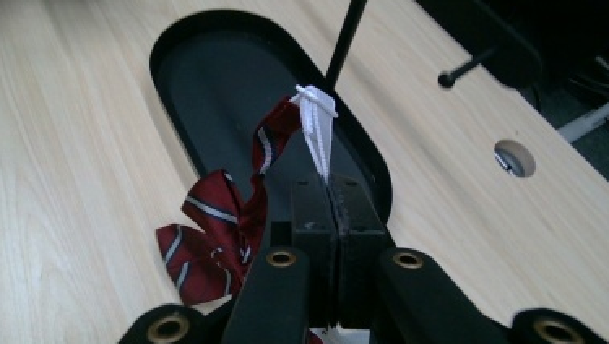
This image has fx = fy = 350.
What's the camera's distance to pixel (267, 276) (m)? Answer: around 0.065m
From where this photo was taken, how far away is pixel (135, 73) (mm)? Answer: around 354mm
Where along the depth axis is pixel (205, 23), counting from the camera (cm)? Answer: around 38.1cm
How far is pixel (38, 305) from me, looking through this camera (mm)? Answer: around 242mm
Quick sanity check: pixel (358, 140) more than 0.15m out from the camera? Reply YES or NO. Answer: YES
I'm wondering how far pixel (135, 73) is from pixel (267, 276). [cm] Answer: around 35.5cm
